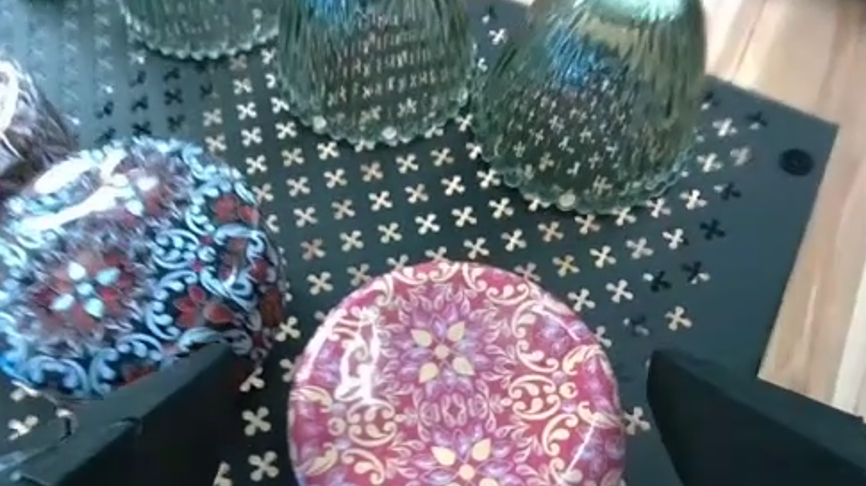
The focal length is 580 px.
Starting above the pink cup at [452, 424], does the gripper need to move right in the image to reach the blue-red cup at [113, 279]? no
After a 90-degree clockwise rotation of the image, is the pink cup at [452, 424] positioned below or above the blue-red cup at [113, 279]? below
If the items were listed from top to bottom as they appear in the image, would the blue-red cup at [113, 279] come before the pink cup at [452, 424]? yes
